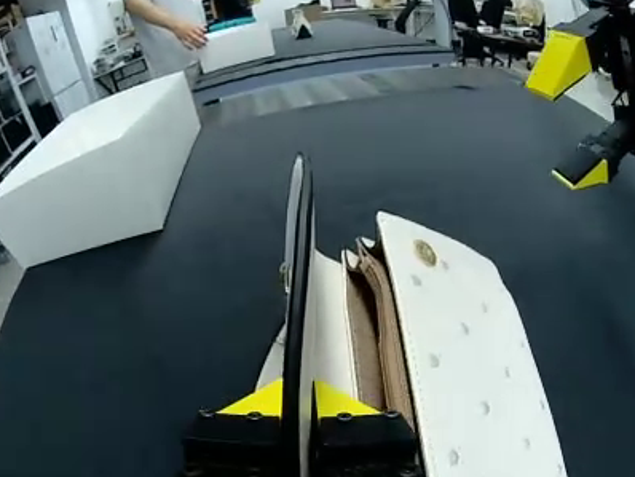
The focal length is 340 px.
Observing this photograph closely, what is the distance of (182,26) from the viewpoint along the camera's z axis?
1.106 metres

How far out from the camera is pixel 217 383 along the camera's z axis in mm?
258

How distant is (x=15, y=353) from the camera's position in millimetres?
293

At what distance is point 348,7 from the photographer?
12.693 feet

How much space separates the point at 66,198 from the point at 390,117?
574 mm

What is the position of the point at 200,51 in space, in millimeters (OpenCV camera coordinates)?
(-502, -841, 1274)

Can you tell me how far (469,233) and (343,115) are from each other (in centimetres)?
39.7

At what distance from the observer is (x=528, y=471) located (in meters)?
0.109

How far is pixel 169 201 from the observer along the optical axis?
18.81 inches

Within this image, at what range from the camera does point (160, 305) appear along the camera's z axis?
13.10 inches

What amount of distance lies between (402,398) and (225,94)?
1139mm

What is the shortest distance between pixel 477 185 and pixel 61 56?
5205mm

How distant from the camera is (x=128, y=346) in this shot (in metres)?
0.294

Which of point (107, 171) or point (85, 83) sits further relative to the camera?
point (85, 83)

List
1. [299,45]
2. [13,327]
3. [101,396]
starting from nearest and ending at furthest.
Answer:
[101,396] → [13,327] → [299,45]

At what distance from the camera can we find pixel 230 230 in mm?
413

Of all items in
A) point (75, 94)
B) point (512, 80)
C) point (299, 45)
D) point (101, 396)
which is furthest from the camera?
point (75, 94)

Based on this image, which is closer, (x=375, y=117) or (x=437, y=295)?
(x=437, y=295)

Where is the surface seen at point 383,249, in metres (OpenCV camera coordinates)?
(0.037, 0.006, 0.186)

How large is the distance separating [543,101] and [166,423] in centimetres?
97.3

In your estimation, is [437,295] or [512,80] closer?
[437,295]

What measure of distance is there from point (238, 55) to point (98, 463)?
1514 mm

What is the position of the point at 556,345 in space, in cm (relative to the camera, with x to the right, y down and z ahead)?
(21.7, 9.0, 23.7)
